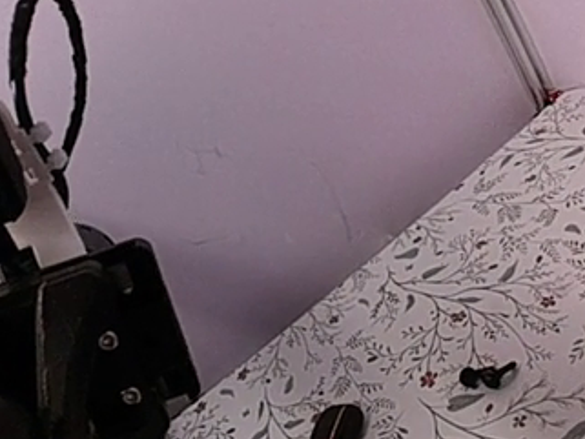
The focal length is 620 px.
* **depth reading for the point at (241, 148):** 742 millimeters.
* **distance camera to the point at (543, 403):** 431 millimeters.
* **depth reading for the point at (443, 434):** 464 millimeters.
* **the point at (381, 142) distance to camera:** 805 millimeters.
